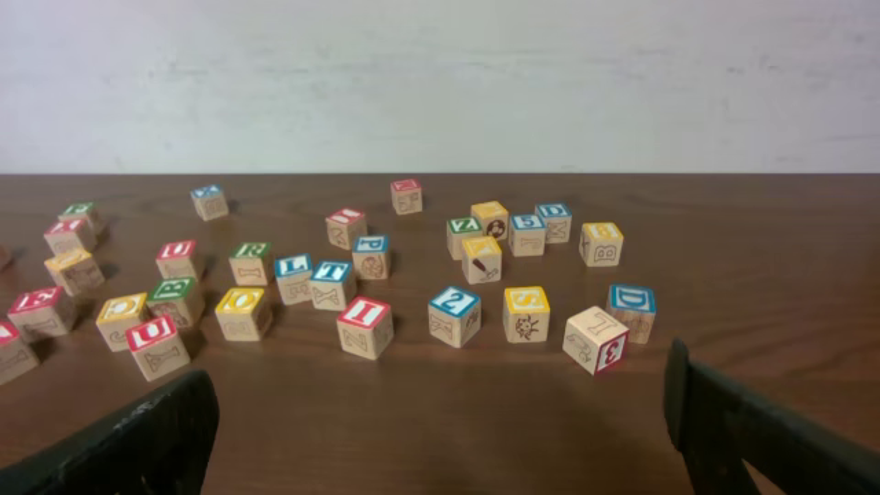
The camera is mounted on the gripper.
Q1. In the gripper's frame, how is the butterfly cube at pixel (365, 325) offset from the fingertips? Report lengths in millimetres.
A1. The hand-frame displacement from the fingertips to the butterfly cube at pixel (365, 325) is 51 millimetres to the left, 111 millimetres down and 192 millimetres forward.

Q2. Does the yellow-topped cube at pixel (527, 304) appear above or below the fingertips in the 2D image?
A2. The yellow-topped cube at pixel (527, 304) appears above the fingertips in the 2D image.

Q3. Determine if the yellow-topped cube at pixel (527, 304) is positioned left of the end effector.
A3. no

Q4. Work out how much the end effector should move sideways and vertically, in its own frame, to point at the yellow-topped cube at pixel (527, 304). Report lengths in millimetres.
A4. You'd move 66 millimetres to the right and 104 millimetres down.

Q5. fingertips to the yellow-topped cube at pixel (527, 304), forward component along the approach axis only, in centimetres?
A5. Around 21 centimetres to go.

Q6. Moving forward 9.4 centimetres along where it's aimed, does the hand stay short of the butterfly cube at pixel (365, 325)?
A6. yes

